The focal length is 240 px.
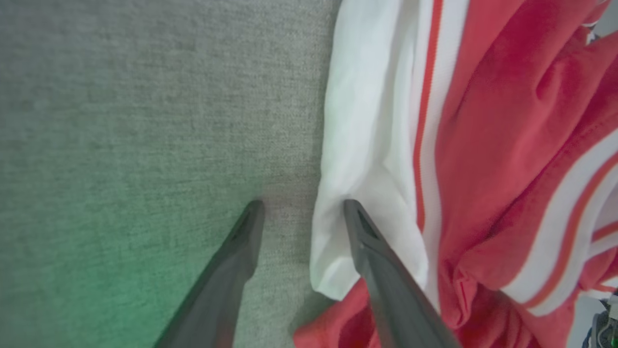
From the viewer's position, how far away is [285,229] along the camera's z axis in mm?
94

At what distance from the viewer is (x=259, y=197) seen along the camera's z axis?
0.086 metres

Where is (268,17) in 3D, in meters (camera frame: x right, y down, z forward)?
(-0.014, -0.053, 0.073)

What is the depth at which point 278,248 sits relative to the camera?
0.310 feet

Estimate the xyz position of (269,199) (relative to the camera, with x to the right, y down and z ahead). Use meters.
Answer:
(-0.016, 0.006, 0.088)

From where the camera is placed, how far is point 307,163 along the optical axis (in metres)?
0.093

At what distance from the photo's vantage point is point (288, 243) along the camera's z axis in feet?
0.316

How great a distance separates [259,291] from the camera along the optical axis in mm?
96

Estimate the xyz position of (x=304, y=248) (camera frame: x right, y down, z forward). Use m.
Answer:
(-0.003, 0.027, 0.101)

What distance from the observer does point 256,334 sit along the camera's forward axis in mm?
98

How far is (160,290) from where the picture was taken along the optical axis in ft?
0.256

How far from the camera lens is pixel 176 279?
79mm
